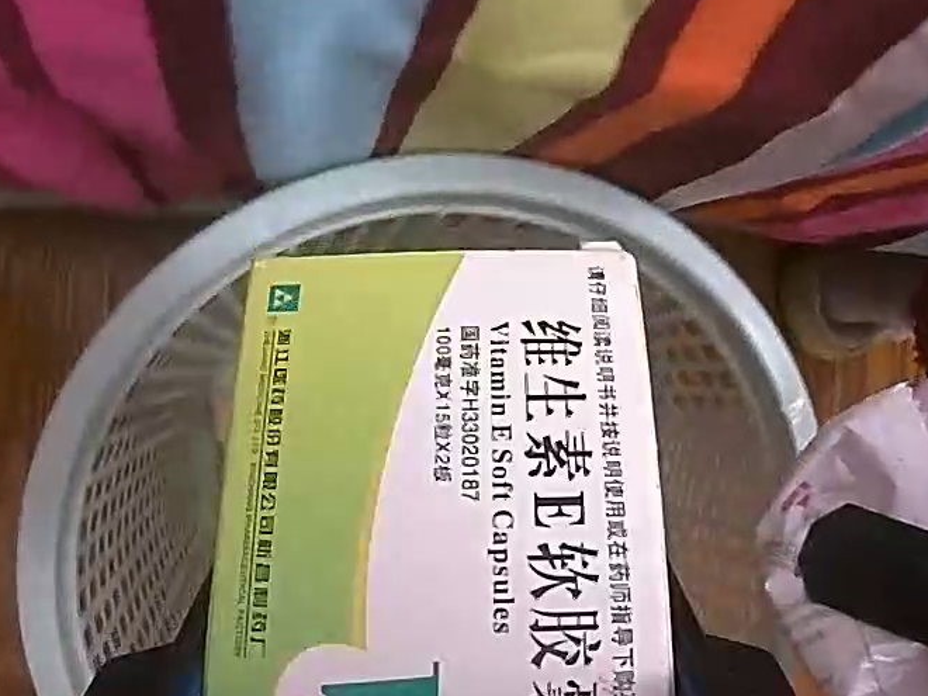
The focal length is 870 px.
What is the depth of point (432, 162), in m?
0.221
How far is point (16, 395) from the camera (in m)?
0.413
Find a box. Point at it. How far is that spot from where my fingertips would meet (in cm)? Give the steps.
Where the fingertips would meet: at (433, 602), depth ~ 13.1 cm
Box: at (439, 592), depth ~ 9.6 cm
Ahead = object depth - fingertip depth = 9.6 - 13.1 = -3.5 cm
Right of the fingertips ~ 0.1 cm
Down from the fingertips ~ -1.0 cm
Straight-line distance = sqrt(ahead**2 + right**2 + down**2) = sqrt((-3.5)**2 + 0.1**2 + (-1.0)**2) = 3.6 cm
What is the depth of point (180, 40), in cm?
12.7
